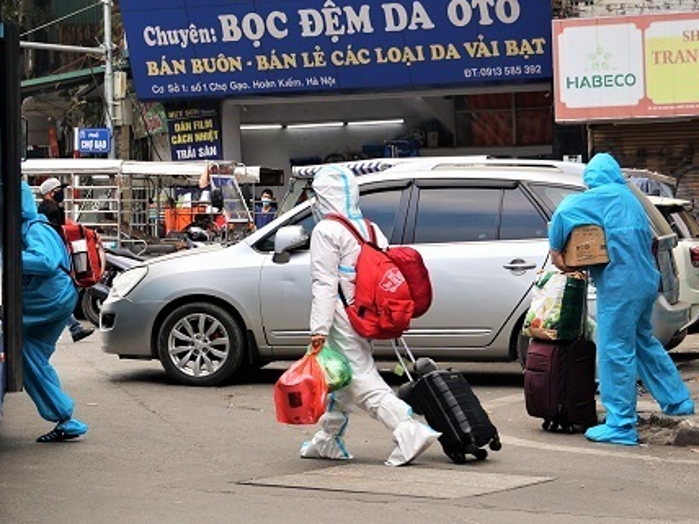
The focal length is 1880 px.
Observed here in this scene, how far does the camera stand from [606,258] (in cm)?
1173

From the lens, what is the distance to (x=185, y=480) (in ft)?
34.2

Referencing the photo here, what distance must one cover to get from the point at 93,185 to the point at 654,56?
8.77 meters

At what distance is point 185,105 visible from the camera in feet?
114

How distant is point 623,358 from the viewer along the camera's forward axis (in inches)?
466

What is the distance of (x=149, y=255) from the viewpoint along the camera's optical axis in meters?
26.2

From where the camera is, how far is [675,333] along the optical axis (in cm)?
1555

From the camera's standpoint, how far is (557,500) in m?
9.67

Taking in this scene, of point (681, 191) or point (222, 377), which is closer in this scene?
point (222, 377)

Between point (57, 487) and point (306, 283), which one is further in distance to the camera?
point (306, 283)

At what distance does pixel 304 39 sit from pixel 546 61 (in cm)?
446

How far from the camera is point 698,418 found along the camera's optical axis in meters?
12.1

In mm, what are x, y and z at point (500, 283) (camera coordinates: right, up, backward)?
(1220, -171, -15157)

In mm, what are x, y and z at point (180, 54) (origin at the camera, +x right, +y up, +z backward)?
(-3039, 3731, -33753)

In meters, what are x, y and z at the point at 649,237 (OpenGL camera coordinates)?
(1.92, 0.16, -11.99)

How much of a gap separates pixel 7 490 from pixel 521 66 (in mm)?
21448

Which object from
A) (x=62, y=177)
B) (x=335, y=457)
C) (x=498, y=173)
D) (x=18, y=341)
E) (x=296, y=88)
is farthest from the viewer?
(x=296, y=88)

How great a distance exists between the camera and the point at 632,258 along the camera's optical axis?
38.7ft

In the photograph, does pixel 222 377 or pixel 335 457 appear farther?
pixel 222 377

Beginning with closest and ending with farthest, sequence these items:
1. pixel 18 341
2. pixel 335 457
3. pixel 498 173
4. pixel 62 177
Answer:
pixel 18 341 → pixel 335 457 → pixel 498 173 → pixel 62 177

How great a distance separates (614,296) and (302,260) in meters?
4.25

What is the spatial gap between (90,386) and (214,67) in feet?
59.4

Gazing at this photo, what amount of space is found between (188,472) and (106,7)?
1015 inches
